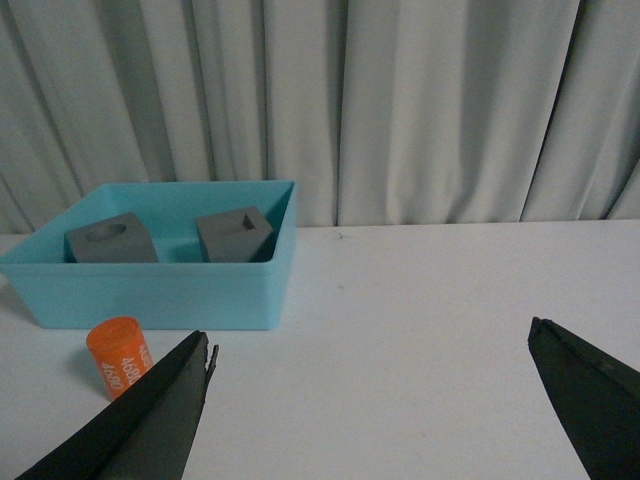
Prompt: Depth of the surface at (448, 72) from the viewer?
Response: Around 57.6 cm

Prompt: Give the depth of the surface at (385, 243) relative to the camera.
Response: Around 65.8 cm

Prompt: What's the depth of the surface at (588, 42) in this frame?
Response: Around 52.6 cm

